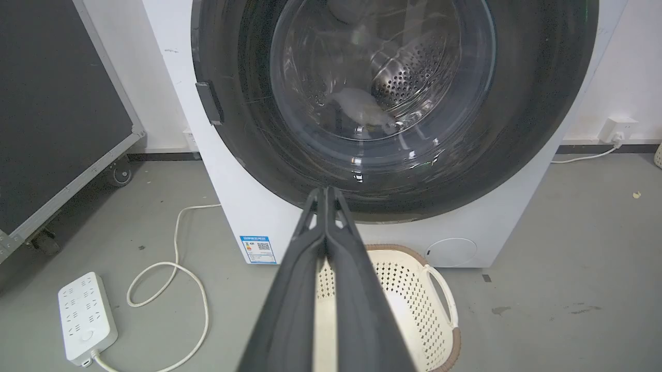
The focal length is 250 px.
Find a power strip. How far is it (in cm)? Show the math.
Position in the image: (85, 315)
Edge pixels: (61, 327), (111, 312)
Apparent size = sqrt((111 - 61)**2 + (327 - 312)**2) = 52 px
Actual size ~ 11.7 cm
Depth = focal length * actual size / apparent size = 250 * 11.7 / 52 = 56.2 cm
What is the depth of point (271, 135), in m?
0.394
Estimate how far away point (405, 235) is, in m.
0.540
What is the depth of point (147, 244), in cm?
77.6
